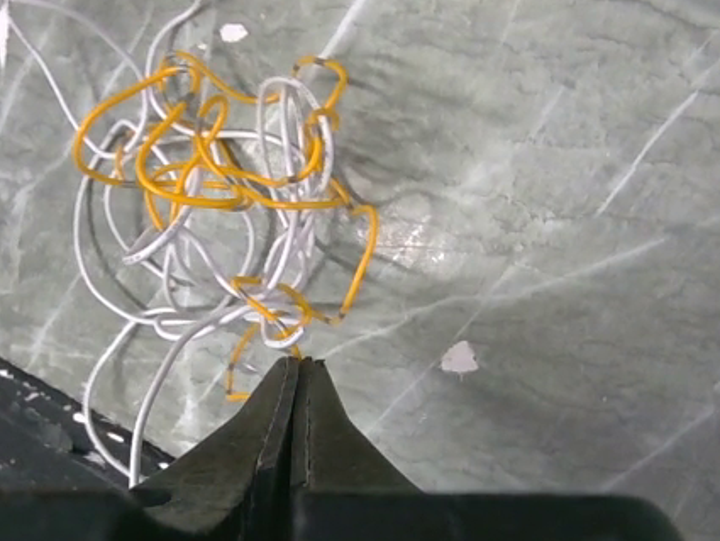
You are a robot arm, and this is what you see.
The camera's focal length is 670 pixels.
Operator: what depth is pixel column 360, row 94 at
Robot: 17.1cm
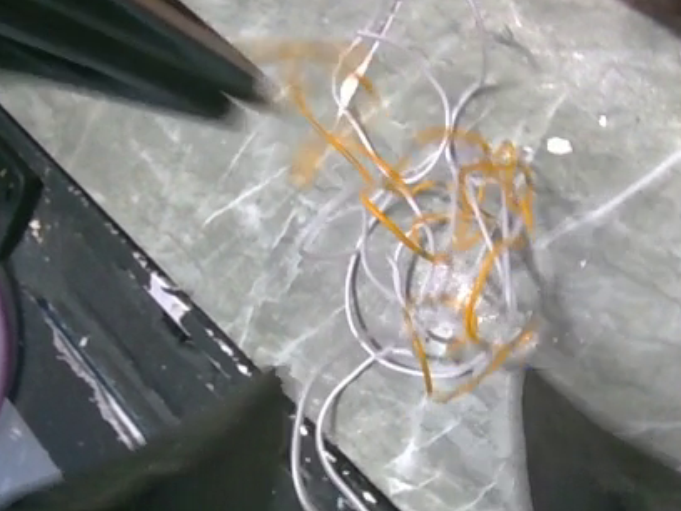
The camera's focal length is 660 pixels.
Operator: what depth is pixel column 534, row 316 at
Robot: 20.2cm
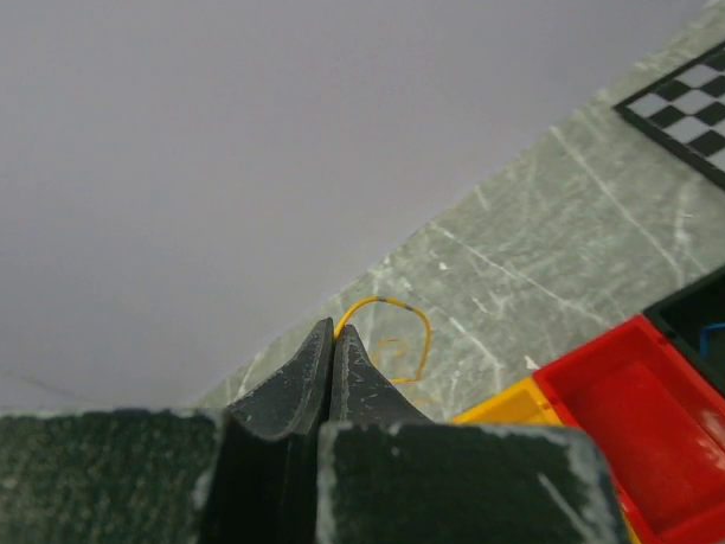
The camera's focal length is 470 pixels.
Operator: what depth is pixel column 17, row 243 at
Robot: 51.2cm
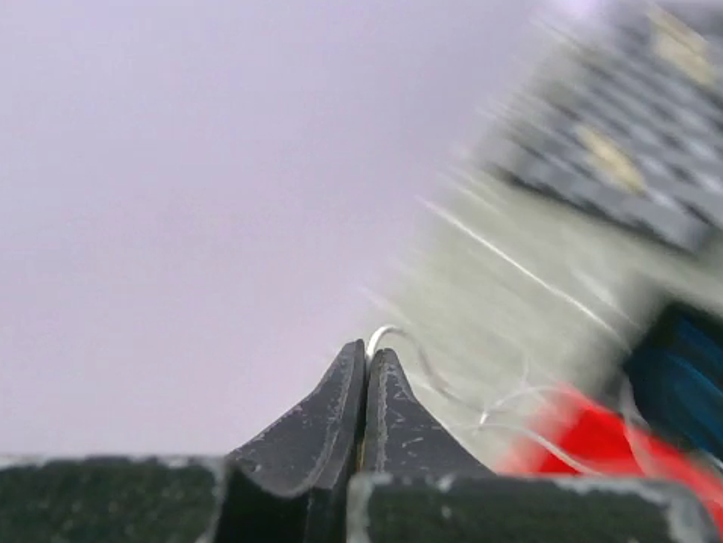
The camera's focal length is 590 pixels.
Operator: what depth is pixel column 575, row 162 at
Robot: 70.8cm
